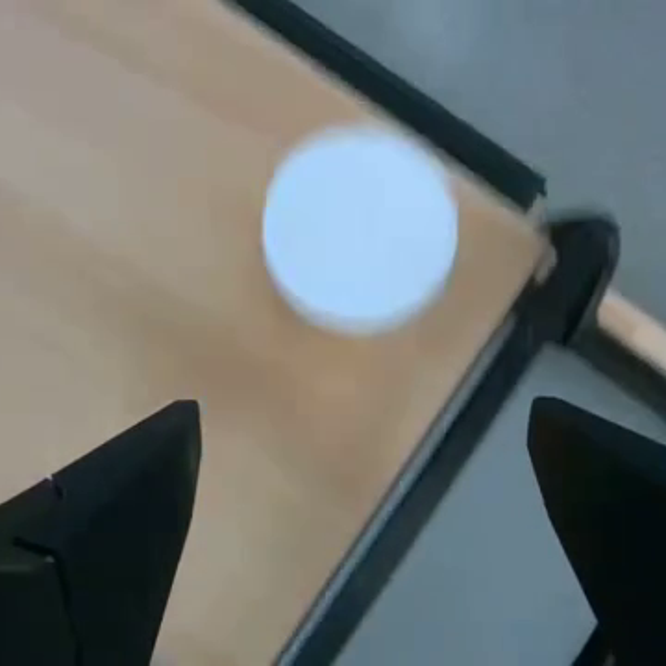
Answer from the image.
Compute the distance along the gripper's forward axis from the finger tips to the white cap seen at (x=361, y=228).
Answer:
Close to 4.0 cm.
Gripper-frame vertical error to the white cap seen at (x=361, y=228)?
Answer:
You'd move 3.0 cm up.
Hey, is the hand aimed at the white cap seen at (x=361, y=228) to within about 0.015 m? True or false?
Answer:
False
